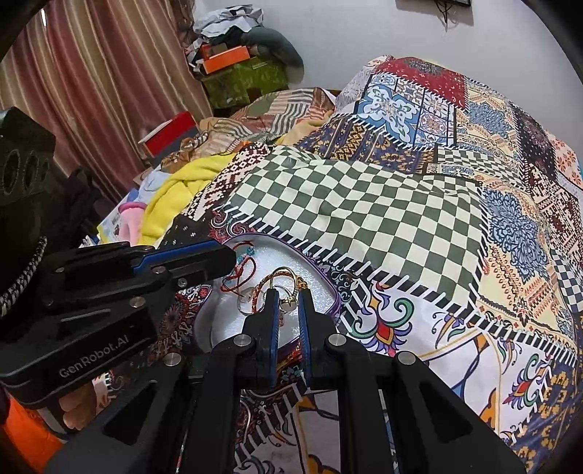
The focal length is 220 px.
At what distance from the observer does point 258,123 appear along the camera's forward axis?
793 millimetres

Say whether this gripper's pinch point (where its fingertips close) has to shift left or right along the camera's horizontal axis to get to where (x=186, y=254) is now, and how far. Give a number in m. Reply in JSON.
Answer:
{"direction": "left", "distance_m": 0.053}

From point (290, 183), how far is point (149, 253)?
151 millimetres

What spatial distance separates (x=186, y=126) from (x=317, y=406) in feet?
3.77

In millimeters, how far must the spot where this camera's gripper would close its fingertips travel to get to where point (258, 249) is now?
60

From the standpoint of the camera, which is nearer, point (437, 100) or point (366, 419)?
point (366, 419)

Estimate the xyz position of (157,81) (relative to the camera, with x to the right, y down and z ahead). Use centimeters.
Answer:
(-89.2, -112.1, 109.8)

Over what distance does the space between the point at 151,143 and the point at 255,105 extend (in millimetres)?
510

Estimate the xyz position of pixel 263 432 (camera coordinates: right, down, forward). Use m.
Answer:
(-0.013, 0.129, 0.110)

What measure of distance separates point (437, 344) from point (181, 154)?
791 millimetres

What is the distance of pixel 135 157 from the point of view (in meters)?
1.24

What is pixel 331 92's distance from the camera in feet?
2.38

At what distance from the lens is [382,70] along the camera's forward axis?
1.266 ft

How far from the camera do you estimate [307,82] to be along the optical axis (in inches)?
51.91

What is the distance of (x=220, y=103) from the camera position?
1.35m

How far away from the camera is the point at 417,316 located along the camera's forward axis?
0.12 m

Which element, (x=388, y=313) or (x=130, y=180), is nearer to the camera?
(x=388, y=313)

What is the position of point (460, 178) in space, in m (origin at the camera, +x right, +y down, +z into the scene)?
(0.220, -0.078, 0.209)

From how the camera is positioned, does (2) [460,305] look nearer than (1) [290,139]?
Yes

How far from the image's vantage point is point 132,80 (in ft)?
3.20

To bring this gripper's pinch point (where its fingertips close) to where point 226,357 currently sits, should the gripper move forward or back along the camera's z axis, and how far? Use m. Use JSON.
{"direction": "back", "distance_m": 0.060}

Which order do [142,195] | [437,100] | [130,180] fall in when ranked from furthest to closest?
[130,180]
[142,195]
[437,100]

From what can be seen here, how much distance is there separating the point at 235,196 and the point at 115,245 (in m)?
0.14

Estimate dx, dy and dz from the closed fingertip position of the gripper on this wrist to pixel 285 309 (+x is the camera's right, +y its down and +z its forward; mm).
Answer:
(0, 8, 12)

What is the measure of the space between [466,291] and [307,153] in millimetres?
255

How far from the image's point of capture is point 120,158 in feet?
3.82

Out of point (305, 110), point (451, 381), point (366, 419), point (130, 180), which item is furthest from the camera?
point (130, 180)
